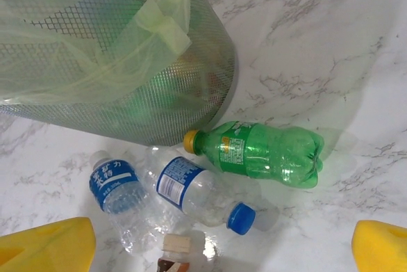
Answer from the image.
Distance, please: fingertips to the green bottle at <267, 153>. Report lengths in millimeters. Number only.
185
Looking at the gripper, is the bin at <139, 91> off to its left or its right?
left
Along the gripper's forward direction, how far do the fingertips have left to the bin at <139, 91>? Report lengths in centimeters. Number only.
17.0
